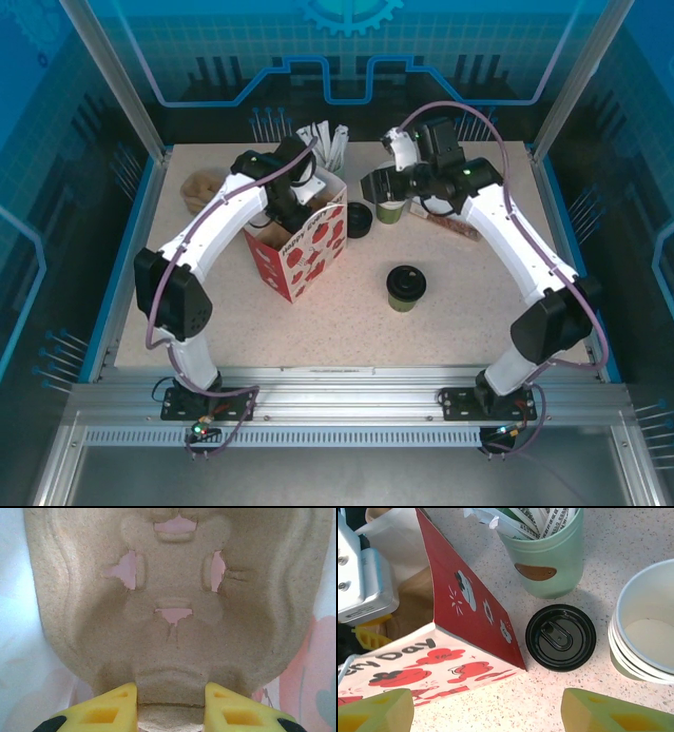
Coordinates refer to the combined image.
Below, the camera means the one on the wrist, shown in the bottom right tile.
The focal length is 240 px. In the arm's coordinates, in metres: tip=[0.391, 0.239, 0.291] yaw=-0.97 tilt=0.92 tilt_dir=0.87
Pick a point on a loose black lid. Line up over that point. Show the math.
Loose black lid: at (560, 637)
Spot straight below the gripper: (552, 710)
Offset right in the image ≈ 0.025 m
Offset up in the image ≈ 0.093 m
Image right, in the arm's axes = (cos(yaw), sin(yaw)) = (cos(-0.97), sin(-0.97)) = (0.565, -0.825)
Image up, in the arm's axes = (-sin(yaw), cos(yaw)) = (0.825, 0.565)
Move = offset right × image right + offset up × image up = 0.025 × (0.565, -0.825) + 0.093 × (0.825, 0.565) = (0.091, 0.032) m
Target = tip + move = (0.391, 0.239) + (0.091, 0.032) = (0.482, 0.271) m
Length of the move = √(0.091² + 0.032²) = 0.096 m
Lined up before moving (within 0.02 m)? 0.096 ≥ 0.02, so no
